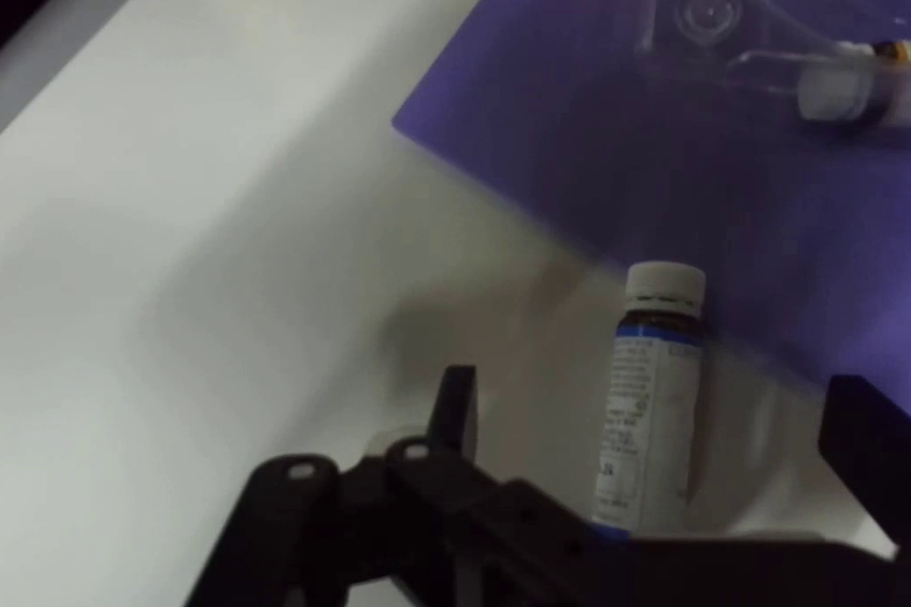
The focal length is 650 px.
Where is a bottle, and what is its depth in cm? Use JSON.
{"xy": [646, 416], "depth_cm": 16.8}
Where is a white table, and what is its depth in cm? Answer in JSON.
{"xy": [139, 266], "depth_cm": 20.1}
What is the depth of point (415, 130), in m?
0.207
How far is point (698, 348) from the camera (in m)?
0.175
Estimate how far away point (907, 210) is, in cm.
19.6
